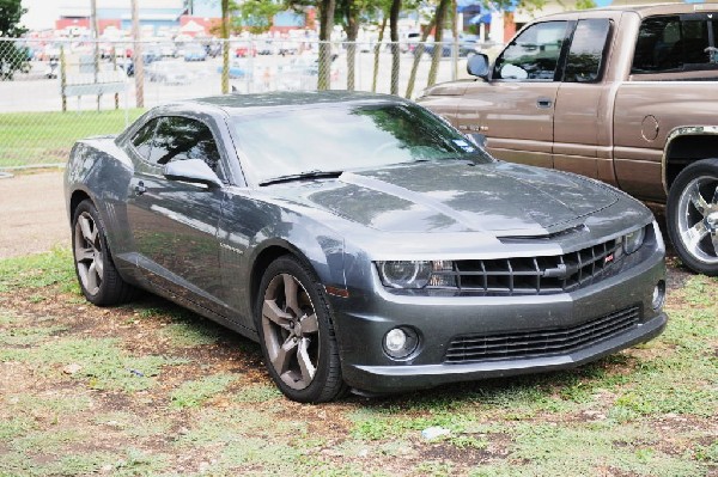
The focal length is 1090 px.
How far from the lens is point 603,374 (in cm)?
558

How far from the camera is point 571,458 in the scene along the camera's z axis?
4.45m

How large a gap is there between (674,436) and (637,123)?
12.7 feet

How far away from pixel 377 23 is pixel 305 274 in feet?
68.6

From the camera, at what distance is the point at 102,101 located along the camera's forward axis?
80.6ft

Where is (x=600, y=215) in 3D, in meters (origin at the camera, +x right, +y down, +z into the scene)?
(1.20, -0.11, 5.45)

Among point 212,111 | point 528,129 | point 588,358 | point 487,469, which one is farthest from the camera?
point 528,129

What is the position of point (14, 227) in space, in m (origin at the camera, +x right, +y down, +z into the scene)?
(-3.57, -0.11, 11.30)

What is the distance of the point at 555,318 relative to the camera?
5004mm

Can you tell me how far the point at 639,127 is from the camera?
8.07 metres

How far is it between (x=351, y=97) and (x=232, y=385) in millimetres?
2054

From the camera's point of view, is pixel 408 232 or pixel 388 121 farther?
pixel 388 121

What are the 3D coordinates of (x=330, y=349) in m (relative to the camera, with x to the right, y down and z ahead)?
(-0.13, 0.52, 5.09)

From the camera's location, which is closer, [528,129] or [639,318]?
[639,318]

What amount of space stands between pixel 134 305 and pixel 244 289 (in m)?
2.18

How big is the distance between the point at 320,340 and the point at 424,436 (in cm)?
70

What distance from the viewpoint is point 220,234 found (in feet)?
19.3

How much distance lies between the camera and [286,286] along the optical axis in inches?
210

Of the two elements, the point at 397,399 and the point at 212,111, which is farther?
the point at 212,111

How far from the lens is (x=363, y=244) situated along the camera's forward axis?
4973mm

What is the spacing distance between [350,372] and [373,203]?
0.88m

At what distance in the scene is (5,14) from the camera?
22.1 metres

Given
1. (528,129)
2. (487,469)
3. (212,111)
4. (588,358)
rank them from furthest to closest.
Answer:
(528,129)
(212,111)
(588,358)
(487,469)
